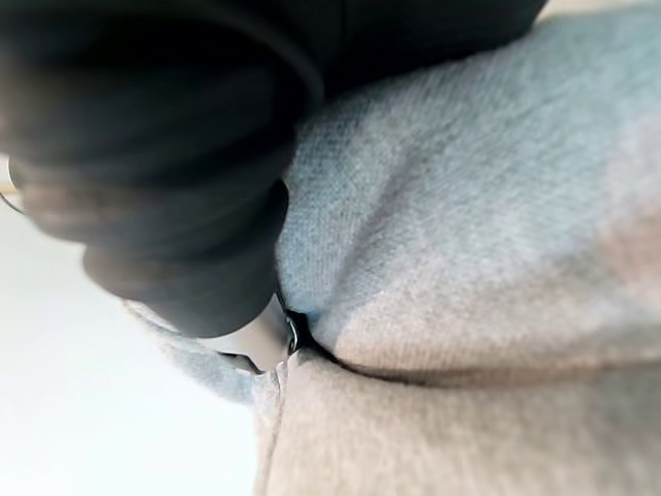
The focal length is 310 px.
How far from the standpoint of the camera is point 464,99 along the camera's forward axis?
0.066m

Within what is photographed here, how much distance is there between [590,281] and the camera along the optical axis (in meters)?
0.066

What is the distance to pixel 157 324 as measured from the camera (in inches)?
3.80

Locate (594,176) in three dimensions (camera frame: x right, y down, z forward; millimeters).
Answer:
(55, -17, 63)

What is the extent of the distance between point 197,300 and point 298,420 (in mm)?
53

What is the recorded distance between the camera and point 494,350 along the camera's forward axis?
0.249 ft

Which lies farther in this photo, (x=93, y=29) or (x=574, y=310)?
(x=574, y=310)

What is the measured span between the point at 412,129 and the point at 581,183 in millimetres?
36

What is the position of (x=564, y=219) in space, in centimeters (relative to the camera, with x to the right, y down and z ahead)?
(5.1, -0.9, 6.6)

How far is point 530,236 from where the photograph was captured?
0.069 meters

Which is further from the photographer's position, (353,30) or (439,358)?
(439,358)

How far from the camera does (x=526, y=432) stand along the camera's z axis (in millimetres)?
64

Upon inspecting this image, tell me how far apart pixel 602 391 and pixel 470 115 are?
62 mm

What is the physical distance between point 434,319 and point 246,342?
0.054 metres

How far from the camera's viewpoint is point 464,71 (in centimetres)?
6.3

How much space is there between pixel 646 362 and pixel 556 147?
1.84 inches

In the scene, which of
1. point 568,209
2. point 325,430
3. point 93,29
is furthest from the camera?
point 325,430

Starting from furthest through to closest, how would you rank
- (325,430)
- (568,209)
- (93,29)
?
1. (325,430)
2. (568,209)
3. (93,29)

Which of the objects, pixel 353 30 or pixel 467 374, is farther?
pixel 467 374

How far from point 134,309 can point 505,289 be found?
114mm

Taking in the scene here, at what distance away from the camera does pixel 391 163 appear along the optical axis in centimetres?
7.4

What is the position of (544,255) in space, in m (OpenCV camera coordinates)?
(0.049, -0.001, 0.069)

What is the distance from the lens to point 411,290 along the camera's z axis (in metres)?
0.081
